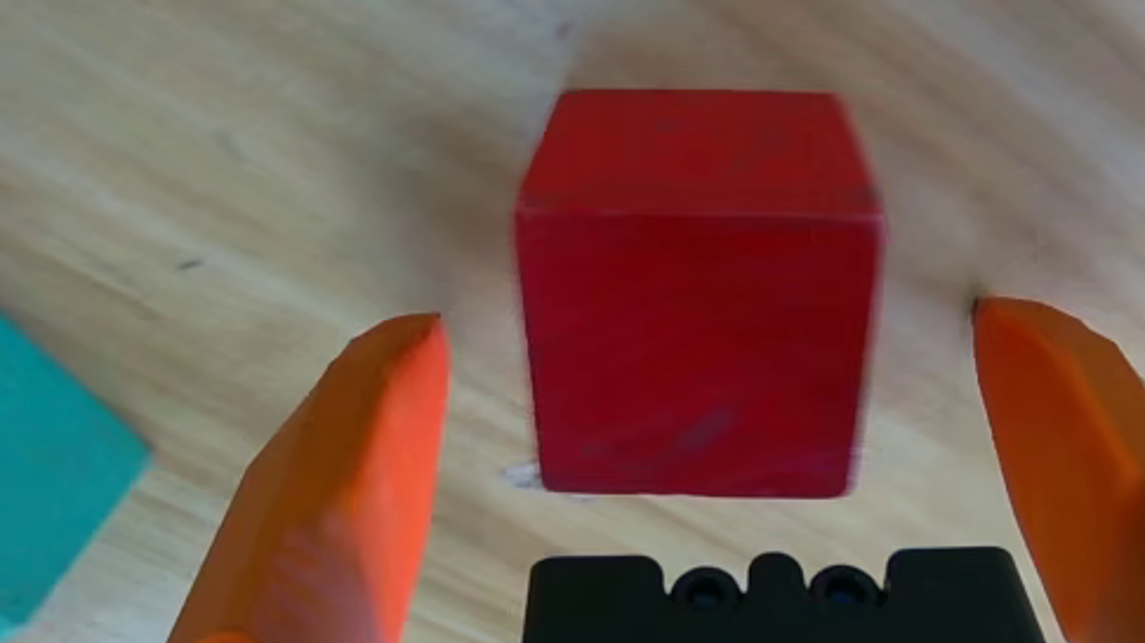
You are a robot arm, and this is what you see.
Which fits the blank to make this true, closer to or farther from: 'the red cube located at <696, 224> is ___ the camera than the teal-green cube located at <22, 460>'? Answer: Closer to
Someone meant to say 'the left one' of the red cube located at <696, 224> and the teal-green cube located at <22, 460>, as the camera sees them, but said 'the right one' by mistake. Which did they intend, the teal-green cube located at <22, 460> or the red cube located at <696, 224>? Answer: The teal-green cube
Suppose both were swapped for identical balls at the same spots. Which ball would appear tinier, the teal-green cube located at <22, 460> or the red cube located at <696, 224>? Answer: The teal-green cube
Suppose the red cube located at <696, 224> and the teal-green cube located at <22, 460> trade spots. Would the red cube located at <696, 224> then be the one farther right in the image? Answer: No
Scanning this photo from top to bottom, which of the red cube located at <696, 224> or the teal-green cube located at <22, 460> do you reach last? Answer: The teal-green cube
